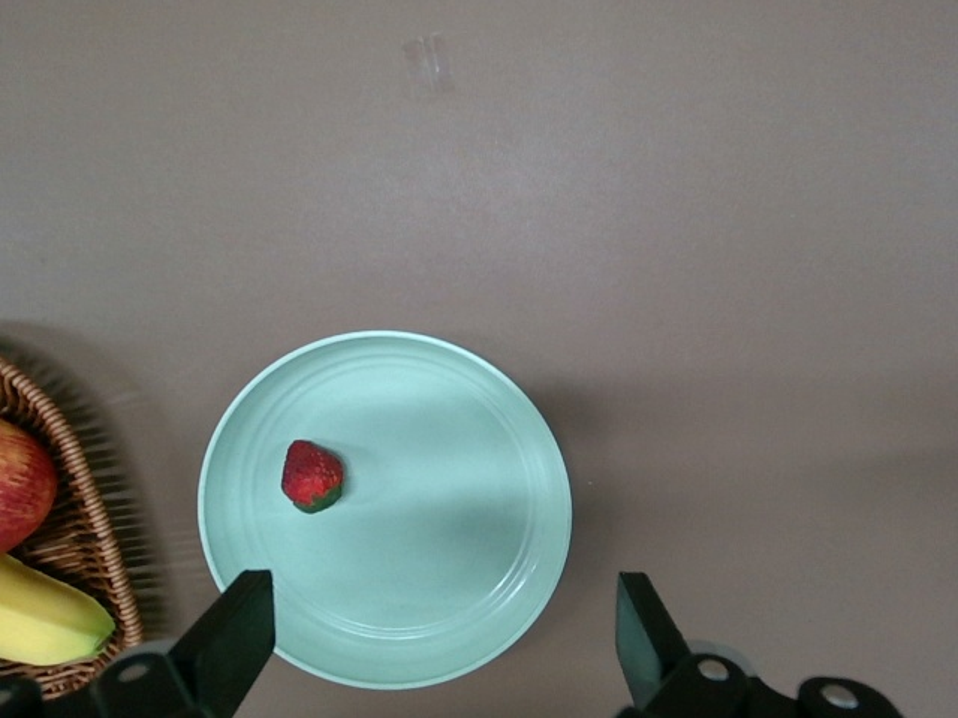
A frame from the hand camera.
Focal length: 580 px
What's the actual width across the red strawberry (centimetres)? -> about 3.0 centimetres
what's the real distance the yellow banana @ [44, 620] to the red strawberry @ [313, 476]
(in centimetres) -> about 15.3 centimetres
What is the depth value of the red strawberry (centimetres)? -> about 30.0 centimetres
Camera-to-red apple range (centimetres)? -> about 28.5 centimetres
